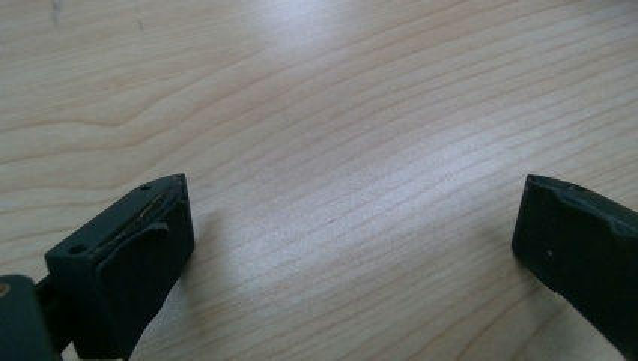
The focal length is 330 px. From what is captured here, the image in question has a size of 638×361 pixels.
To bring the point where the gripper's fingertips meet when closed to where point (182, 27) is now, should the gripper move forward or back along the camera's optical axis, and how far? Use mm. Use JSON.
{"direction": "forward", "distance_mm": 24}

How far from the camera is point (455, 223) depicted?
0.10 m

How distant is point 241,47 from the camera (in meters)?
0.13

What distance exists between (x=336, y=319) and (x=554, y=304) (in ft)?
0.20

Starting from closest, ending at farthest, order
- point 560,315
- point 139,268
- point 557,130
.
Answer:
point 139,268 → point 560,315 → point 557,130

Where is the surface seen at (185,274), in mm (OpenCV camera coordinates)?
(-39, 27, 95)

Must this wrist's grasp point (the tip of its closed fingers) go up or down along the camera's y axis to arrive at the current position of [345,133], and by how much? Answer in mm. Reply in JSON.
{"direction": "up", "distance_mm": 24}

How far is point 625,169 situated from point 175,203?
5.35 inches

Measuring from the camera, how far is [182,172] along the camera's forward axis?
4.28 inches

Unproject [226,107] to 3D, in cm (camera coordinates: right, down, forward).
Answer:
(-3.4, -2.7, 11.9)

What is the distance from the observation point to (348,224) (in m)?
0.10

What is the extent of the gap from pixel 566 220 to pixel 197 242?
9.3cm

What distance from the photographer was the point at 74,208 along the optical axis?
10.4 centimetres

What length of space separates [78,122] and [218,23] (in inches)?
2.64

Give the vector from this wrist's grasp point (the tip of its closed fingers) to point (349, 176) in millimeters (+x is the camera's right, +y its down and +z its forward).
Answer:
(0, -9, -7)

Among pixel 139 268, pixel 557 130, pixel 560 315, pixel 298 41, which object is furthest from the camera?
pixel 298 41

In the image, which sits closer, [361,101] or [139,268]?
[139,268]

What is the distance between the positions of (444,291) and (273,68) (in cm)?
9.8

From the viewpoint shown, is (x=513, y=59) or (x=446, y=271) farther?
(x=513, y=59)

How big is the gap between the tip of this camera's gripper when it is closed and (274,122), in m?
0.04

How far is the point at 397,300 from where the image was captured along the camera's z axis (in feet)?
0.30

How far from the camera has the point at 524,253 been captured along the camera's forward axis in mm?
88

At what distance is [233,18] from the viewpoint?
13.9 centimetres

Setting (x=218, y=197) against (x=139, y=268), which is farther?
(x=218, y=197)

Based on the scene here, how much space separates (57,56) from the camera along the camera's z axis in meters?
0.13

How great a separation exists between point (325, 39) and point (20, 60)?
0.408 feet

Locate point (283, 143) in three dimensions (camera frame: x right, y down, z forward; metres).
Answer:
(-0.012, -0.013, 0.112)
